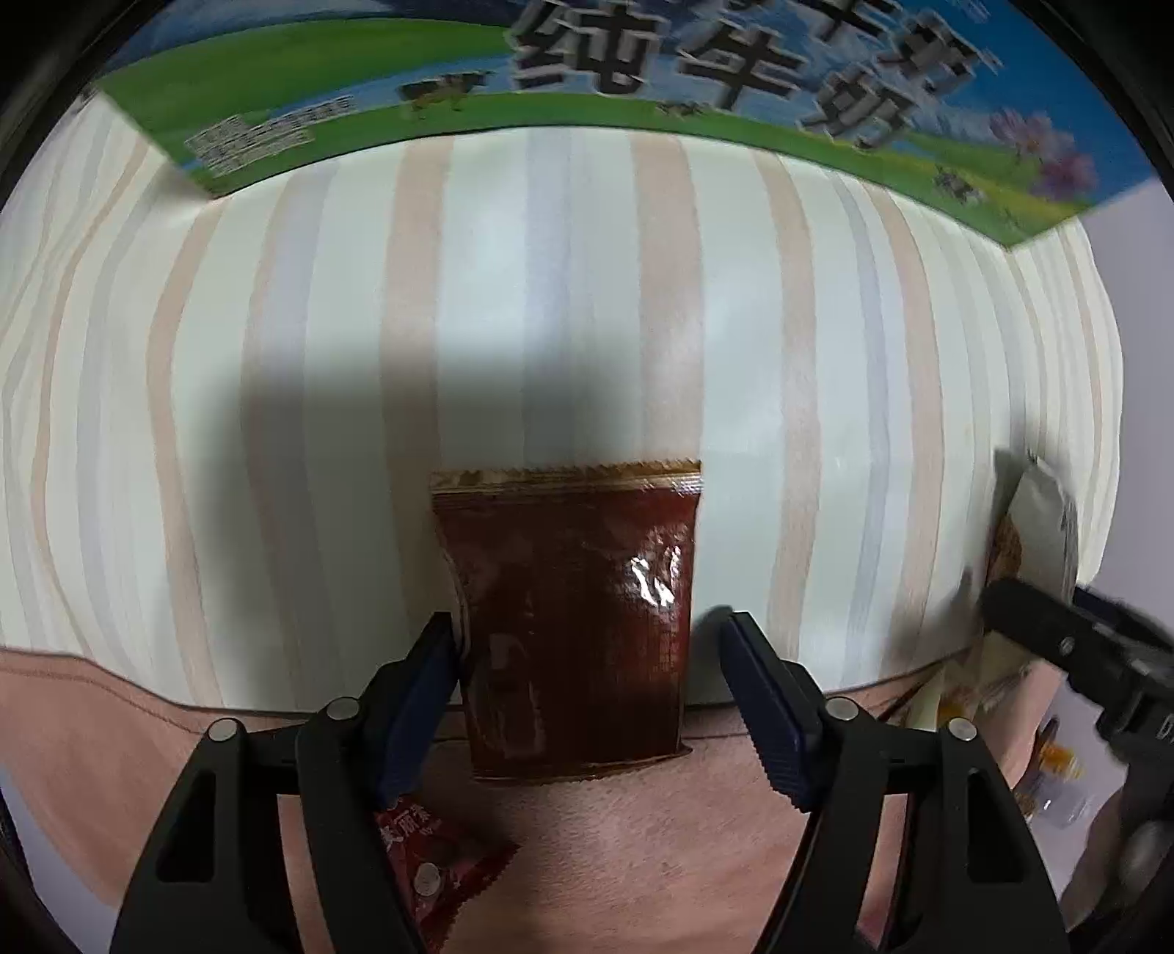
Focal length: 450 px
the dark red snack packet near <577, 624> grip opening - 5.2 cm
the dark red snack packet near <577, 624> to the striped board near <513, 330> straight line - 6.7 cm
